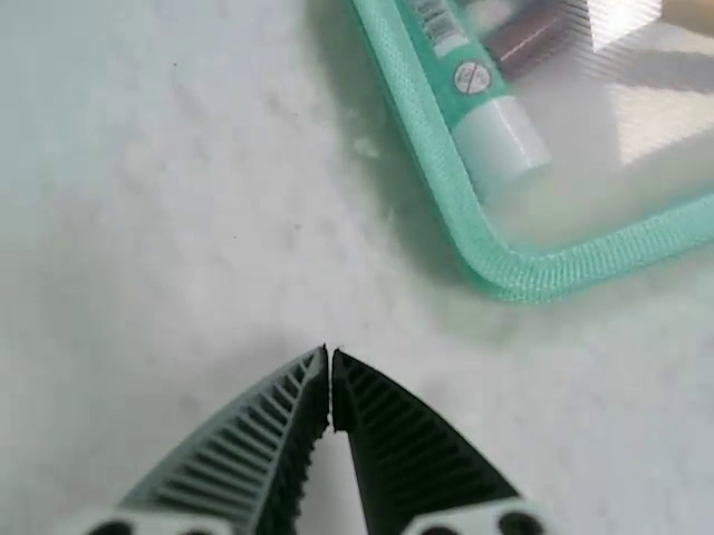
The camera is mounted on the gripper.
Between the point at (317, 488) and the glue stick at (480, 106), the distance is 13.3 cm.
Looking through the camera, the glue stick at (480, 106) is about 16.4 cm away.
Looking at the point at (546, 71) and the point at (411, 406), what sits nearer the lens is the point at (411, 406).
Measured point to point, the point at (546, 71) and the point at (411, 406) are 12.8 cm apart.
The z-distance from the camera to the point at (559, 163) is 16.6 cm.
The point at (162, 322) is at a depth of 17.7 cm.
